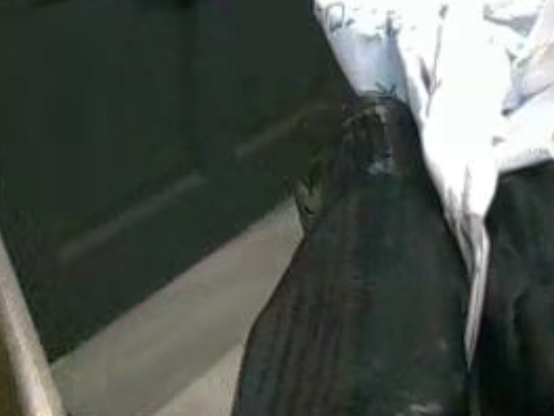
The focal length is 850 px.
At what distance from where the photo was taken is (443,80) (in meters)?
0.078

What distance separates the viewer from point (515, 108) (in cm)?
7.8

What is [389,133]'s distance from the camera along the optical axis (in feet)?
0.249

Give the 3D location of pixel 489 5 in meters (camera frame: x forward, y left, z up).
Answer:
(0.091, -0.024, 0.023)

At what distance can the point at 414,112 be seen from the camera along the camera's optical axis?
0.079 m

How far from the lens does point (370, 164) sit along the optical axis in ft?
0.235

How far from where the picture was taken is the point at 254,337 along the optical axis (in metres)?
0.067

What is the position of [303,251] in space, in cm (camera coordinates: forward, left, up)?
(6.9, -0.2, -0.3)

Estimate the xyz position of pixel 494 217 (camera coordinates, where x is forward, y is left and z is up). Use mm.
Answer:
(69, -18, -1)

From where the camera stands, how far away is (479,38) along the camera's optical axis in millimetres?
83

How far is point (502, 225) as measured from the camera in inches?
2.66

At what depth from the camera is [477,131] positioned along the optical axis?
72 mm
